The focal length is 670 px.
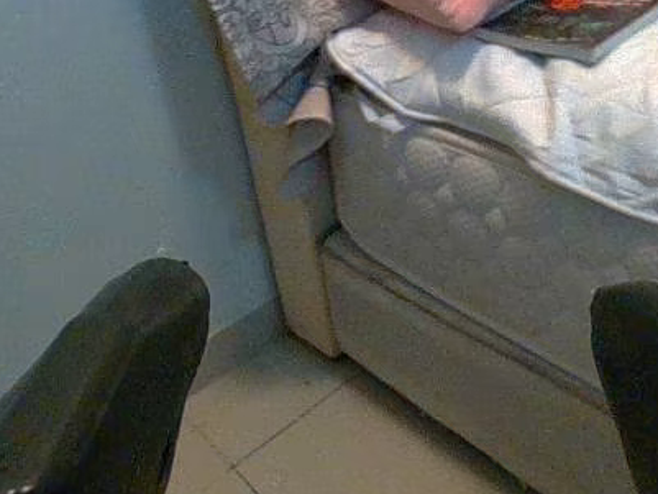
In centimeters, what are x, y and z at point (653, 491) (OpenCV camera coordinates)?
(4.1, 3.1, 8.4)

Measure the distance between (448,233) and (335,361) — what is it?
42.3 cm

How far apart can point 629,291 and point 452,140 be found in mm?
623

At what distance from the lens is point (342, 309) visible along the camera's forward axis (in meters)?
1.016

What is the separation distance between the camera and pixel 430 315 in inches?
33.01

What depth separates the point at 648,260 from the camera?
0.543 meters

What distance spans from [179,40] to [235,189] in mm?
247

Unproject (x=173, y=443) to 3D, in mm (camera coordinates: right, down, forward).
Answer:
(-21, 26, 90)

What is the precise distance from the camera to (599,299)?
0.331 feet

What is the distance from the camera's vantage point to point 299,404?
1.039 metres

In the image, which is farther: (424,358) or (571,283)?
(424,358)

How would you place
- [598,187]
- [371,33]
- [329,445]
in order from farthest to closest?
[329,445], [371,33], [598,187]

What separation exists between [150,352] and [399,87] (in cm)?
70.0

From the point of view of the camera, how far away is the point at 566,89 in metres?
0.614

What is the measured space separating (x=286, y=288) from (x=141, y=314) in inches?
40.98

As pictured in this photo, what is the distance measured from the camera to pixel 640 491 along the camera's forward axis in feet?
0.290

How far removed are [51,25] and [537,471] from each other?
79.2cm

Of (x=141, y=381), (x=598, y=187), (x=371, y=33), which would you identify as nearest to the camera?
(x=141, y=381)

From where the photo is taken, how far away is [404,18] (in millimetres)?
775

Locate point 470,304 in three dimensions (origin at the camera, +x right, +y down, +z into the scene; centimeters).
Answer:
(16.5, 6.7, 77.3)

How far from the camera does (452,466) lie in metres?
0.912

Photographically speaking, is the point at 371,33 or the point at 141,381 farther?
the point at 371,33

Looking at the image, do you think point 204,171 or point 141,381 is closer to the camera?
point 141,381
